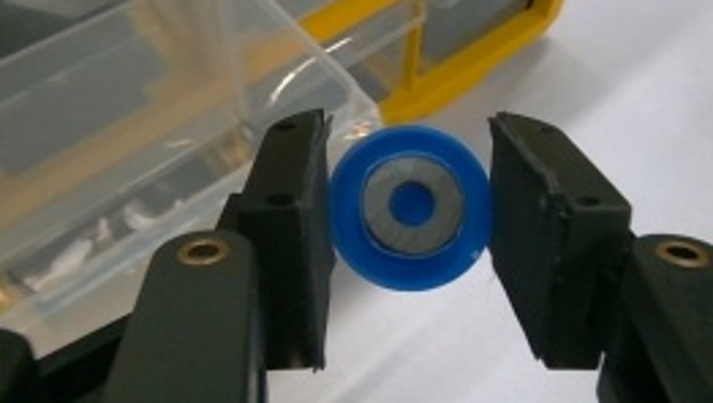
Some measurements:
Question: Tell me the distance from the camera to the point at [289, 186]. Don't use digits.
Answer: Nine centimetres.

Question: Taking depth into account, what's the distance between the point at [284, 260] and the point at [477, 284]? Don't use digits.
Answer: Twenty-six centimetres.

Question: Need depth of the point at [284, 260] from the camera. Don't use digits.
Answer: Nine centimetres.

Question: Looking at this photo, what's the depth of the point at [477, 284]? Don't use digits.
Answer: Thirty-three centimetres.

Question: Which object, the point at [4, 216] or the point at [317, 295], has more distance to the camera?
Answer: The point at [4, 216].

Question: How much distance separates the camera from the point at [12, 268]? Don't use digits.
Answer: Twenty-four centimetres.

Question: Let me check the distance from the point at [703, 129] to the point at [4, 216]. Don't use digits.
Answer: Forty-one centimetres.

